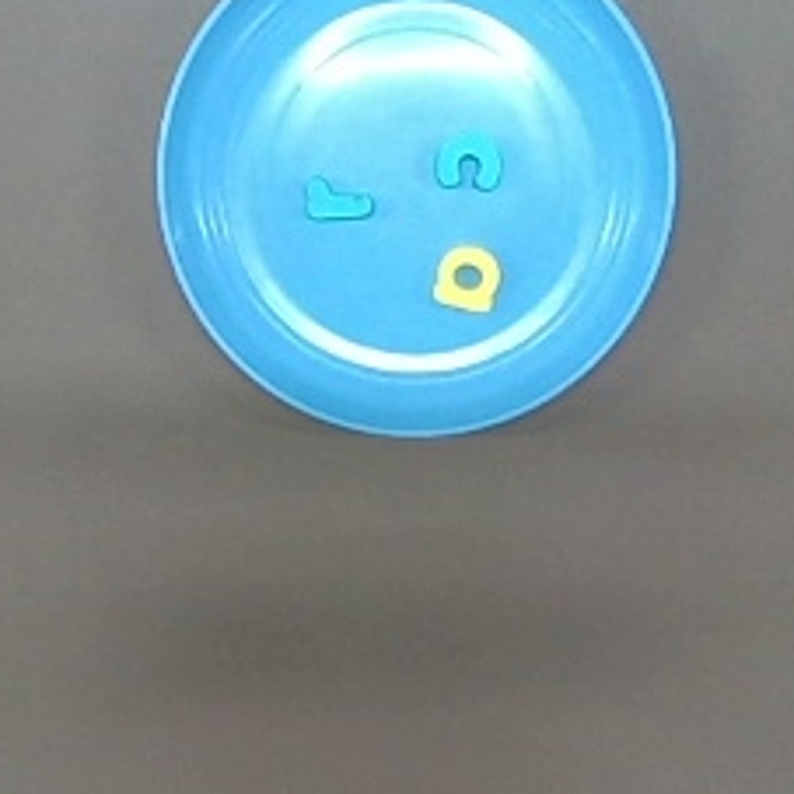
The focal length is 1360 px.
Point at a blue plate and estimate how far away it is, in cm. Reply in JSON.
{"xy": [417, 148], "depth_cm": 53.4}
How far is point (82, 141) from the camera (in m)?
0.543
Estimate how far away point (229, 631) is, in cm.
58.9
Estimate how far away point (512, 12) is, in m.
0.518
